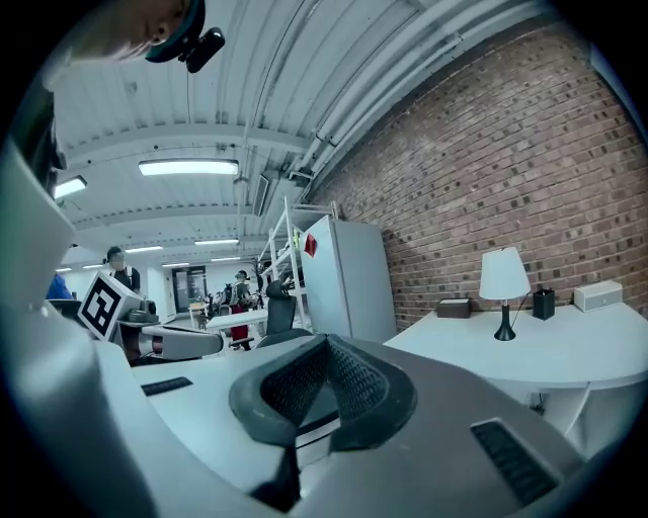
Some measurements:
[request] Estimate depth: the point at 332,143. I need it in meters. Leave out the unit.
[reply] 1.43
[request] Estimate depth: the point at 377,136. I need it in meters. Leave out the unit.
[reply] 1.23
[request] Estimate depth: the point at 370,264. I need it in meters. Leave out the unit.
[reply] 1.13
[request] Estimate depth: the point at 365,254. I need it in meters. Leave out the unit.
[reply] 1.12
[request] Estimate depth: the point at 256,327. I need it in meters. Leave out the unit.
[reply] 3.31
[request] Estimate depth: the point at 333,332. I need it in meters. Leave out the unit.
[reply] 1.03
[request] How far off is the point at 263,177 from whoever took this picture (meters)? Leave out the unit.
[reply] 1.99
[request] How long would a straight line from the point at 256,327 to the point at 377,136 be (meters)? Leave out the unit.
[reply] 4.14
